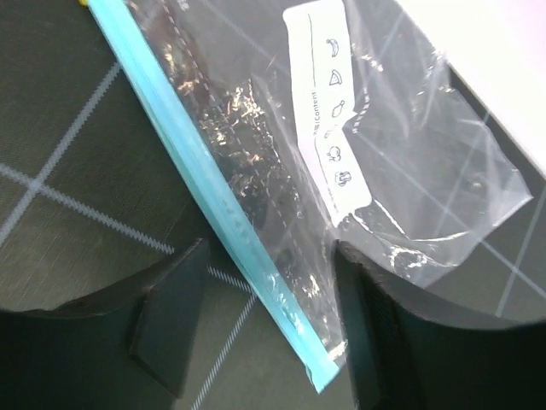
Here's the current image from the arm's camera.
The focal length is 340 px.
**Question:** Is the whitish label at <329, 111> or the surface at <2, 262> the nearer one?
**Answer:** the surface at <2, 262>

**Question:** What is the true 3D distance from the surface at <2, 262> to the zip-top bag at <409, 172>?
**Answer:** around 216 millimetres

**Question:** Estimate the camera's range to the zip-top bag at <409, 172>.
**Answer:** around 216 millimetres

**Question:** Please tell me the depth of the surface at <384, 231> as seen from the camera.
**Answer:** around 209 millimetres

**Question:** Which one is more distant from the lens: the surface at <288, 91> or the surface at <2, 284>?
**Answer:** the surface at <288, 91>

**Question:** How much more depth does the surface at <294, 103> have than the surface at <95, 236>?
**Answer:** around 35 millimetres

